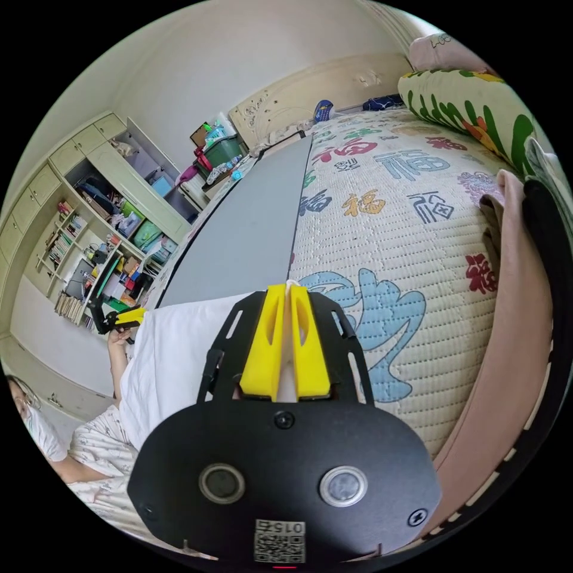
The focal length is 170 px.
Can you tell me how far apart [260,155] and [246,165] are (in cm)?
16.8

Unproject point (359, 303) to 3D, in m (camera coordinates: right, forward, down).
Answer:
(0.083, 0.180, 0.015)

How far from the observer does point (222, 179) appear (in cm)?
163.5

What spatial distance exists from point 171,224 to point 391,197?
3.191 meters

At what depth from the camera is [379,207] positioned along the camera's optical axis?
233 mm

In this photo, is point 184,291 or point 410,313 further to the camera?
point 184,291

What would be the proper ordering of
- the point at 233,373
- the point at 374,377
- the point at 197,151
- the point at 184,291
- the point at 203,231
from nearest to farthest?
1. the point at 233,373
2. the point at 374,377
3. the point at 184,291
4. the point at 203,231
5. the point at 197,151

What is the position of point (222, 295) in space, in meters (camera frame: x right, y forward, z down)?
(-0.121, 0.303, 0.010)

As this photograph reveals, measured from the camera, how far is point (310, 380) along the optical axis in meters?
0.061

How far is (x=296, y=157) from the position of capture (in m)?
0.622

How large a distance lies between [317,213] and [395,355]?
0.898 ft

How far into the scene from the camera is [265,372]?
6.4 centimetres

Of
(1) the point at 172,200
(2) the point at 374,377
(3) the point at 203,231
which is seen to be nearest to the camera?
(2) the point at 374,377

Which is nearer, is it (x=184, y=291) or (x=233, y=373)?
(x=233, y=373)

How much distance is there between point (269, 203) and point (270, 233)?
15.8 centimetres

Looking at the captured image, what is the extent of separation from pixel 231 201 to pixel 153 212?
249.2cm

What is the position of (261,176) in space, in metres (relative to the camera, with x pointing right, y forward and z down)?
(-0.122, 0.714, -0.556)

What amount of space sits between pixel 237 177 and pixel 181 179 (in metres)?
1.553

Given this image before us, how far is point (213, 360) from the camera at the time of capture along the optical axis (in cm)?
6.9

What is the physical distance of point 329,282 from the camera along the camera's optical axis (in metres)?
0.214

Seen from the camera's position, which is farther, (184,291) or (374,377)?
(184,291)

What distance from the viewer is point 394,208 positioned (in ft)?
0.708

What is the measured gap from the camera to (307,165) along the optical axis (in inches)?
19.23
